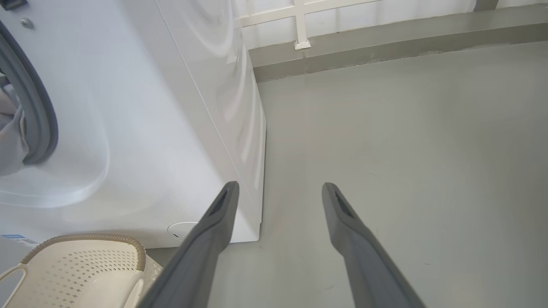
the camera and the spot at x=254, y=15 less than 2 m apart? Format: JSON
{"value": true}
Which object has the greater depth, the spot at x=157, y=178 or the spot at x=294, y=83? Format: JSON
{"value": "spot at x=294, y=83"}
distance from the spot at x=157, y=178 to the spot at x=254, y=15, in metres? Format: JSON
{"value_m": 0.781}
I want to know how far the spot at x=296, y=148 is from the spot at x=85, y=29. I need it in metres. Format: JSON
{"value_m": 0.492}
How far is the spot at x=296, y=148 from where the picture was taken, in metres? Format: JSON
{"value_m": 0.589}
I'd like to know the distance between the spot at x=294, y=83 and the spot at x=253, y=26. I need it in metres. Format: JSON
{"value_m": 0.307}
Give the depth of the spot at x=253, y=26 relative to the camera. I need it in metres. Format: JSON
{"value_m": 0.890}
